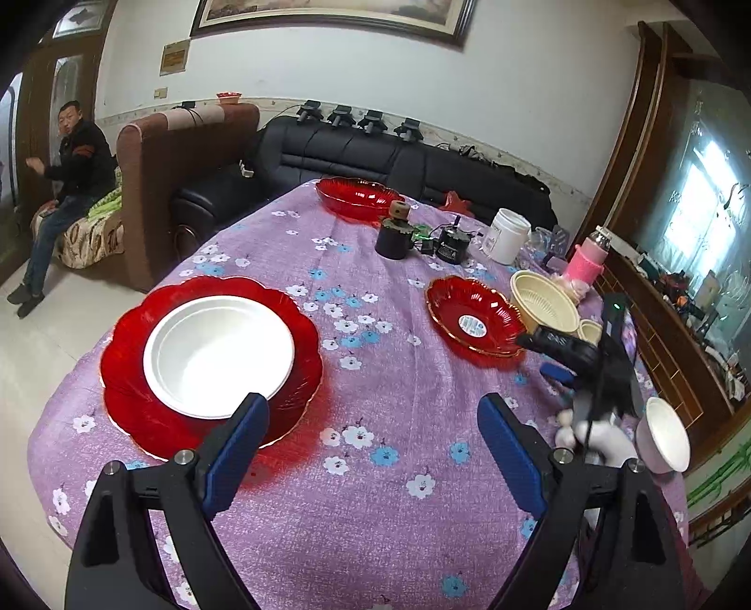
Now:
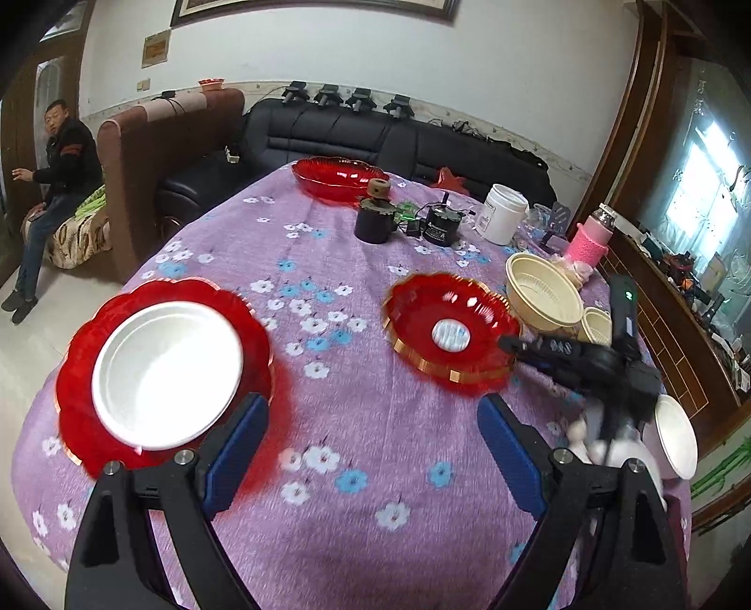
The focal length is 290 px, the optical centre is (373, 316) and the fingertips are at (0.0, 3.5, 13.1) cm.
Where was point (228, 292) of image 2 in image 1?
[275, 290]
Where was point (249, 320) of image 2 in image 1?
[298, 315]
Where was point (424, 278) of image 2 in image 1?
[453, 282]
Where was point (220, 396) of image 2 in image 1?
[276, 377]
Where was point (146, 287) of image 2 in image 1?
[194, 281]
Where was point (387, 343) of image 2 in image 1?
[410, 344]
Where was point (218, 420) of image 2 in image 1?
[274, 396]
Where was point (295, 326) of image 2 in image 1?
[329, 326]
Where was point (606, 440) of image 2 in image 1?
[589, 420]
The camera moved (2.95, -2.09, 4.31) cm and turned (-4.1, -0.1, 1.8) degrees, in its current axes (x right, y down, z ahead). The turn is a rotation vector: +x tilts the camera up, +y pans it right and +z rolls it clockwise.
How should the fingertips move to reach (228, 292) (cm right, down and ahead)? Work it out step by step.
Same point in image 1: (275, 290)
Lens distortion: too large to triangulate
Depth by eye ~ 23.5 cm
Right of the camera ~ -13.0 cm
Down from the camera ~ -2.1 cm
Offset = (right, down, depth) - fingertips = (-13.0, -2.1, 23.5) - (0.0, 3.5, 13.1) = (-13.0, -5.6, 10.4) cm
Between the fingers? no
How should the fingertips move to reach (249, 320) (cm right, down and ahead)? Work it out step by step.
Same point in image 1: (298, 315)
Lens distortion: too large to triangulate
Depth by eye ~ 22.2 cm
Right of the camera ~ -10.1 cm
Down from the camera ~ 0.3 cm
Offset = (right, down, depth) - fingertips = (-10.1, 0.3, 22.2) - (0.0, 3.5, 13.1) = (-10.1, -3.2, 9.1) cm
Between the fingers? no
